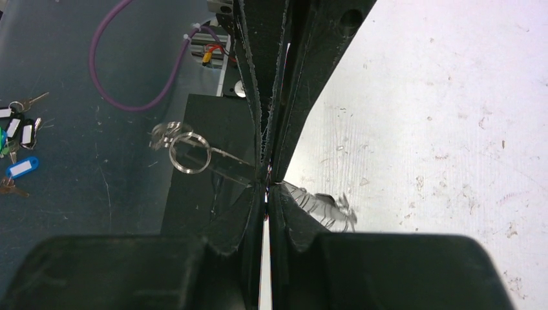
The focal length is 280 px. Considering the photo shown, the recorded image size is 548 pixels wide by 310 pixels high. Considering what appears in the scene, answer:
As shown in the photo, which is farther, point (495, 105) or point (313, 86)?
point (495, 105)

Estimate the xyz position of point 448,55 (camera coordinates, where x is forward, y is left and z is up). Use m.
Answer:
(0.445, -0.282, 0.159)

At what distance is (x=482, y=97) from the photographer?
0.43 meters

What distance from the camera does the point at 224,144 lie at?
0.42 m

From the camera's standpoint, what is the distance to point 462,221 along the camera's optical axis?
1.267 feet

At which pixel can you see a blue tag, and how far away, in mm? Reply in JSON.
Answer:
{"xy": [20, 169], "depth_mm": 431}

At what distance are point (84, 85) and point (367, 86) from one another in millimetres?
461

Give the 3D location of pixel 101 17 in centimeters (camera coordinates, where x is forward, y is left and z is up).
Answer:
(49.1, 30.3, 24.3)

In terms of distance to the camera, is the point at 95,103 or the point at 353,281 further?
the point at 95,103

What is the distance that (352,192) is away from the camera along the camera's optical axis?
0.40 metres

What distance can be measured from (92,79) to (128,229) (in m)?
0.26

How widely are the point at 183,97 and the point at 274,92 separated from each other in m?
0.37

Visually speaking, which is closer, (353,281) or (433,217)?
(353,281)

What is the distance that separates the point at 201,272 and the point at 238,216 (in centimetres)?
5.7

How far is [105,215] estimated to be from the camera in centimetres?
41.0

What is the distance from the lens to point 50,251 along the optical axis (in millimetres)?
32

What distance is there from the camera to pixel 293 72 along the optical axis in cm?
11.0

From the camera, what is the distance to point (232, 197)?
40.4cm
